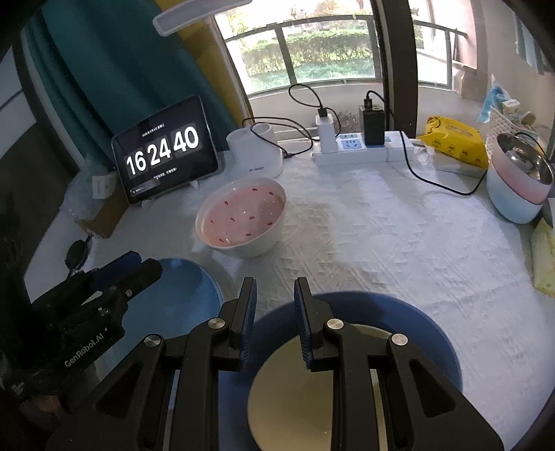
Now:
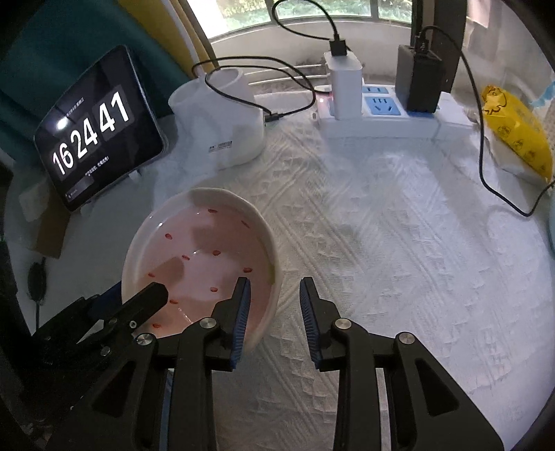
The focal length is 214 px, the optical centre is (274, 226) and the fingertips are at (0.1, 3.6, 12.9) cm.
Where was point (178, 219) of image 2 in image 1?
[234, 194]
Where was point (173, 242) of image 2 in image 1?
[227, 207]
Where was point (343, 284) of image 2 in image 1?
[322, 230]
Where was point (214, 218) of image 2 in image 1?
[255, 194]
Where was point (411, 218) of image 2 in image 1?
[365, 199]
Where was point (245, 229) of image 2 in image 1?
[271, 196]
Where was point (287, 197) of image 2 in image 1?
[294, 193]
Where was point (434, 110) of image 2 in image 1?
[384, 142]
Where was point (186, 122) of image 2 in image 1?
[235, 153]
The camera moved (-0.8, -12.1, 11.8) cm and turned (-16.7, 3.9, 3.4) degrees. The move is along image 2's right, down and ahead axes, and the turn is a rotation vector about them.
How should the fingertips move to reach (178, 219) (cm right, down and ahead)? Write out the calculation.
In image 1: (234, 194)
Lens distortion: small
Without the rotation = (234, 194) rotated by (16.7, -3.9, -3.4) degrees = (210, 127)
Disparity in y = 127 - 219 = -92 px
Pixels from centre = 127 - 226 = -99 px
Depth = (focal length * move down - pixels from centre * move ahead) / disparity = (214 * (-12.1) - (-99) * 11.8) / (-92) = (-2589.4 - (-1168.2)) / (-92) = -1421.2 / (-92) = 15.4 cm
Right of the camera ≈ -7.4 cm
Down from the camera ≈ -0.5 cm
Offset = (right, down, depth) - fingertips = (-7.4, -0.5, 15.4) - (0.1, 3.6, 12.9) = (-7.5, -4.1, 2.5) cm
Would the fingertips close on that exact spot? no
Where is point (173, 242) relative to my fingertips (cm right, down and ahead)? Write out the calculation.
In image 1: (227, 207)
Lens distortion: small
Without the rotation = (227, 207) rotated by (16.7, -3.9, -3.4) degrees = (204, 143)
Disparity in y = 143 - 242 = -99 px
Pixels from centre = 143 - 226 = -83 px
Depth = (focal length * move down - pixels from centre * move ahead) / disparity = (214 * (-12.1) - (-83) * 11.8) / (-99) = (-2589.4 - (-979.4)) / (-99) = -1610 / (-99) = 16.3 cm
Right of the camera ≈ -8.3 cm
Down from the camera ≈ 1.3 cm
Offset = (right, down, depth) - fingertips = (-8.3, 1.3, 16.3) - (0.1, 3.6, 12.9) = (-8.4, -2.3, 3.4) cm
Would the fingertips close on that exact spot? no
